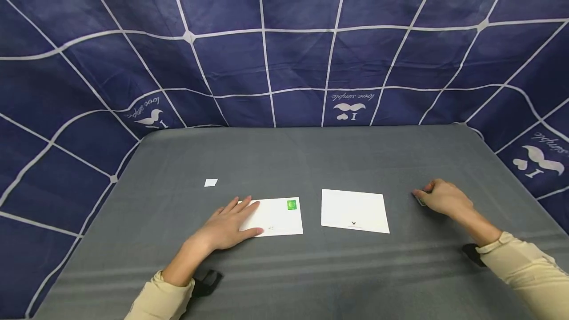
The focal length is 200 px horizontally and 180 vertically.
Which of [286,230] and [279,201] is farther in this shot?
[279,201]

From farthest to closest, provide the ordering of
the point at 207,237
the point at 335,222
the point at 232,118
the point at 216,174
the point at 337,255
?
1. the point at 232,118
2. the point at 216,174
3. the point at 335,222
4. the point at 337,255
5. the point at 207,237

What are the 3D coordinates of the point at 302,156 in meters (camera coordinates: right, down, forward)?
(0.039, -0.011, 0.564)

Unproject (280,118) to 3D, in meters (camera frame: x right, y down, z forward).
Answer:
(-0.023, -0.142, 0.633)

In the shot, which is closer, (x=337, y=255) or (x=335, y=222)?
(x=337, y=255)

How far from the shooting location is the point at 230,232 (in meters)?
0.365

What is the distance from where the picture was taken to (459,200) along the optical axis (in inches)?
14.26

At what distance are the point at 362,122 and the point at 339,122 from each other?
7.1 cm

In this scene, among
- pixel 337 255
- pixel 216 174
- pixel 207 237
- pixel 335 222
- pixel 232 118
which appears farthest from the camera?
pixel 232 118

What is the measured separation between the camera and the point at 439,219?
450mm

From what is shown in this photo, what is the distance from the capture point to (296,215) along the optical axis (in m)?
0.453

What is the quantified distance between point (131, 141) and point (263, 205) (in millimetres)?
447

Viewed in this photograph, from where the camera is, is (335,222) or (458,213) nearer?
(458,213)

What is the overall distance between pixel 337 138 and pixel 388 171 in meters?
0.178

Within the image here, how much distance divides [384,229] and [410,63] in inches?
16.64

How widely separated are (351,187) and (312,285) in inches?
9.64

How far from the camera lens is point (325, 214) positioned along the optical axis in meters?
0.451

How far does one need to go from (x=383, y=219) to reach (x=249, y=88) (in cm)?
47.6

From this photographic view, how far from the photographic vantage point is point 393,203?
1.537 ft

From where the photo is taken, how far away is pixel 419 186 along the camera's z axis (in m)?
0.504

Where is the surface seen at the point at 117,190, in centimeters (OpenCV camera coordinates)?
(-41.9, 8.3, 50.0)

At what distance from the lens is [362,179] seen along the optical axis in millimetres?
514

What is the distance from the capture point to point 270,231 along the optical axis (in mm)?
426
